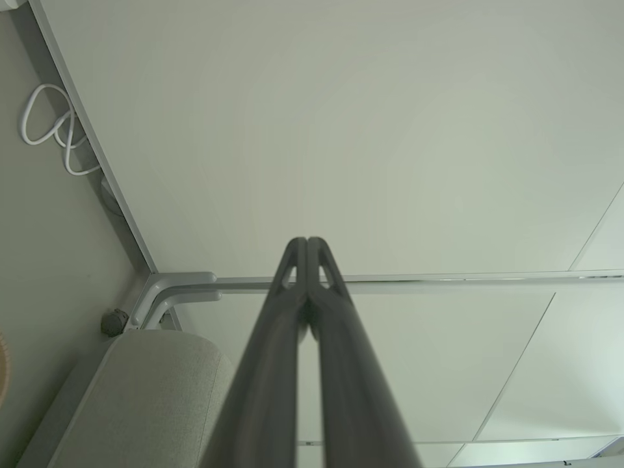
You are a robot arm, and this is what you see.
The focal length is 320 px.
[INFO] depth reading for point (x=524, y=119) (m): 0.62
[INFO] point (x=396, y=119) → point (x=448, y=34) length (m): 0.17
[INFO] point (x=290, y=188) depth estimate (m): 0.72
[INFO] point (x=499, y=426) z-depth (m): 1.42
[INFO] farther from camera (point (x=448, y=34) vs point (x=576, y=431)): point (x=576, y=431)
